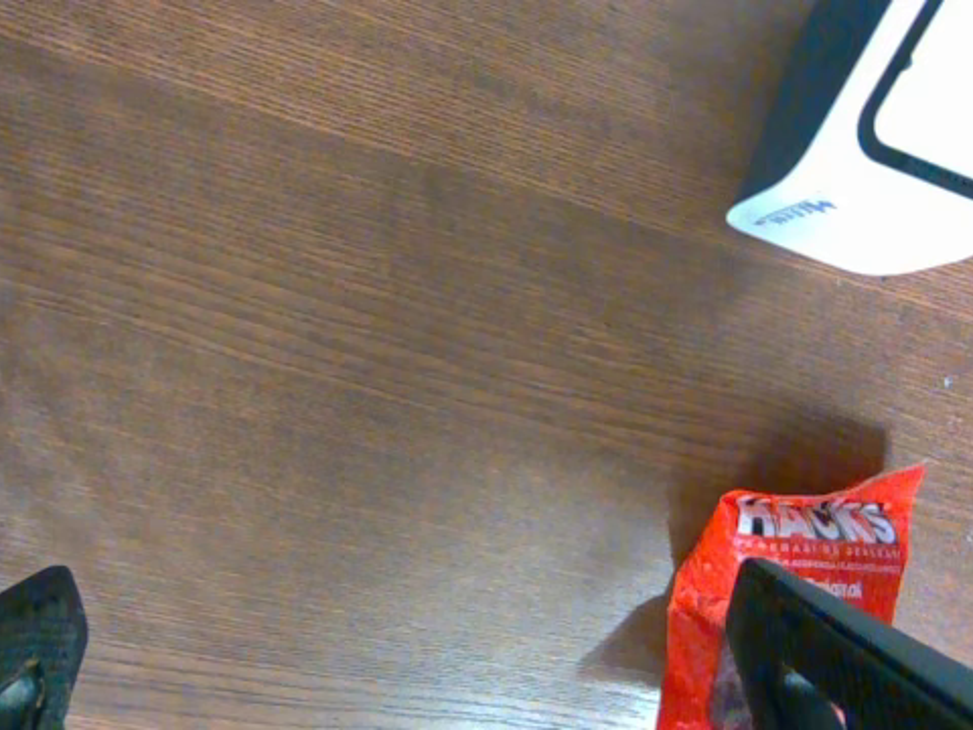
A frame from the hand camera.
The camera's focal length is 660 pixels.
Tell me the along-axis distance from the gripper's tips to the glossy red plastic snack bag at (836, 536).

15.5 centimeters

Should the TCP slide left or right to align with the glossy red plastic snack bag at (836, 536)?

right

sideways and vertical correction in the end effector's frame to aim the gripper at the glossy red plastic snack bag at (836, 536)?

18.7 centimeters right, 12.1 centimeters down

